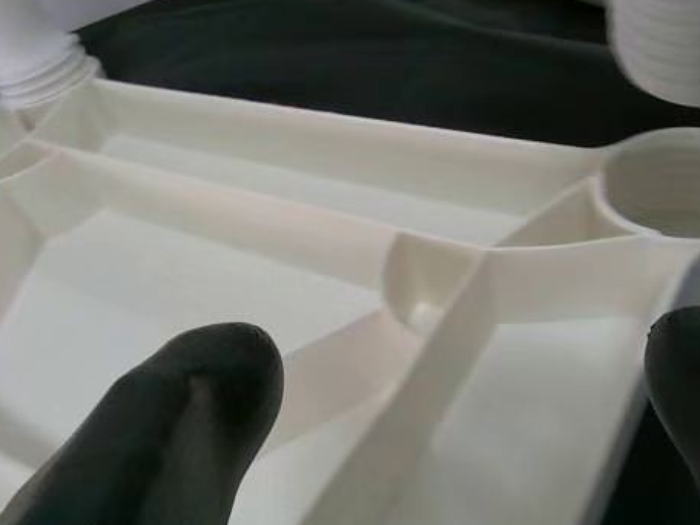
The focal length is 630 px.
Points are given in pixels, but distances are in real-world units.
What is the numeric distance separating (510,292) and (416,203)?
74 mm

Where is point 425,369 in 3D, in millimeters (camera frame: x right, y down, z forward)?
(20, 28, 160)

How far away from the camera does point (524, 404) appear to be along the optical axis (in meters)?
0.155

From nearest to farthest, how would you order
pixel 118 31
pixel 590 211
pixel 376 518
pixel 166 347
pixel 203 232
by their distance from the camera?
pixel 166 347, pixel 376 518, pixel 590 211, pixel 203 232, pixel 118 31

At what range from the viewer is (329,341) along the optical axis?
0.574 feet

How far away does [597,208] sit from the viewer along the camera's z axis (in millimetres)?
175

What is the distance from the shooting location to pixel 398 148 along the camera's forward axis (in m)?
0.237

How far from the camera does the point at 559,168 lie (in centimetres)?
19.3

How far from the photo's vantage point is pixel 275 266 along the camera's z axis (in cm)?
22.7

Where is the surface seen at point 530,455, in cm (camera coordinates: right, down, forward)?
(4.3, 4.6, 14.4)

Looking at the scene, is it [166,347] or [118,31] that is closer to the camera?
[166,347]

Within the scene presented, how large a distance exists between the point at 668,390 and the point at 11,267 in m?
0.266

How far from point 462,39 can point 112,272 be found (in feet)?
0.695

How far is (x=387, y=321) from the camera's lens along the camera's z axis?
17.7 centimetres

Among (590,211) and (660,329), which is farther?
(590,211)

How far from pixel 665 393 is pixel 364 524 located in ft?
0.265

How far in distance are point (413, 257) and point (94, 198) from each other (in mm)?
173

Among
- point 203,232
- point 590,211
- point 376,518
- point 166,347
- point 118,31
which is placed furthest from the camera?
point 118,31

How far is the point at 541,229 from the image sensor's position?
0.601 ft

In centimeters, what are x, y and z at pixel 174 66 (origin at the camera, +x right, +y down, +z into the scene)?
(-10.9, -12.2, 40.9)

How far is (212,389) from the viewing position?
8.0 cm

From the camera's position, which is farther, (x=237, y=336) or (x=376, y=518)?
(x=376, y=518)

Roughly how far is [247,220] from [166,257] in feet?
0.136
